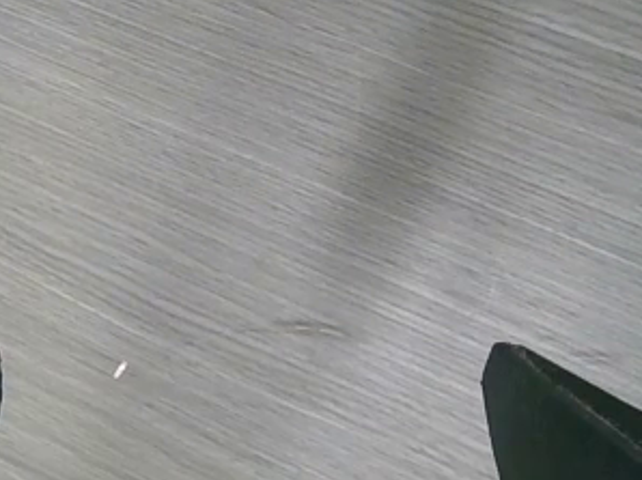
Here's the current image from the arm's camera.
The surface at (227, 67) lies at roughly 12.6 in from the camera.
The camera sees the surface at (358, 265) at a depth of 12.7 in.
From the viewpoint of this photo, the surface at (451, 57) is 12.0 in away.
By my estimate, the surface at (548, 121) is 11.9 in from the camera.
From the lens, the surface at (149, 267) is about 13.3 in away.
